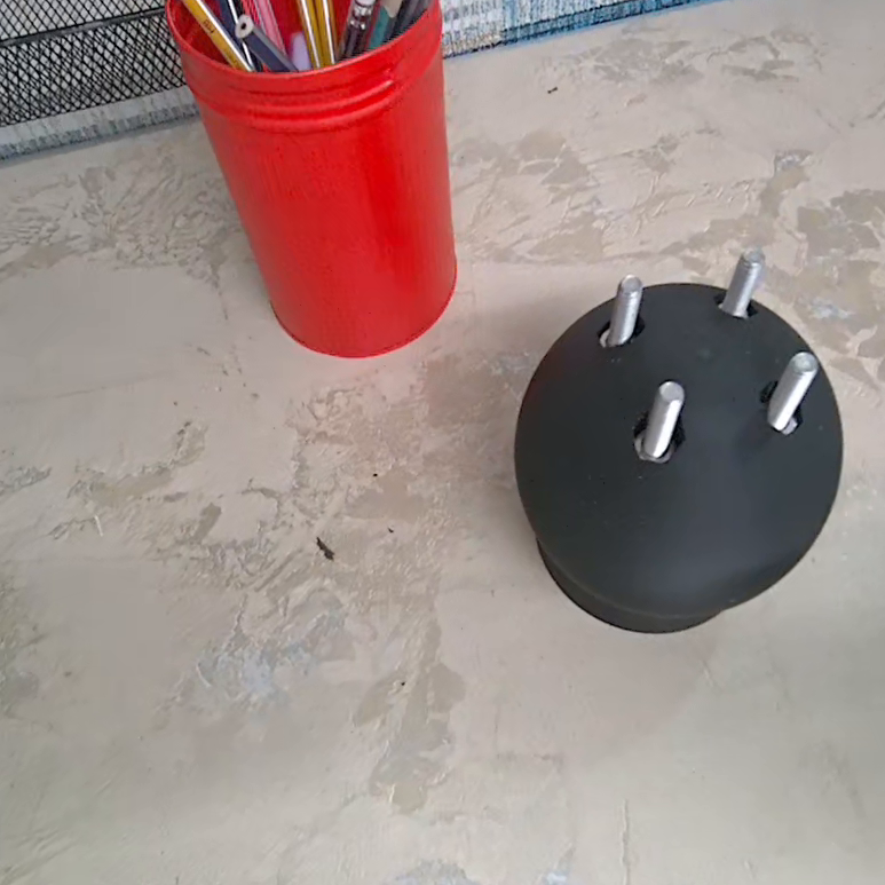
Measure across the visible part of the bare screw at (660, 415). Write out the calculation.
True size ≈ 2.6 cm
Edges: (649, 462), (669, 380)
Size in the image = √((669 − 649)² + (462 − 380)²) = 84 px
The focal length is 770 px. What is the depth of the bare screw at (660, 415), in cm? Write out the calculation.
Distance = focal length × true size ÷ size in the image = 770 × 2.6 ÷ 84 = 23.8 cm
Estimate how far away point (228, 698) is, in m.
0.33
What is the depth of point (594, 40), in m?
0.50
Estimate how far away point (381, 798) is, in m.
0.30
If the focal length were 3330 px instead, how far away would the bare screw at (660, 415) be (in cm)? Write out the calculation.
Distance = focal length × true size ÷ size in the image = 3330 × 2.6 ÷ 84 = 103.1 cm
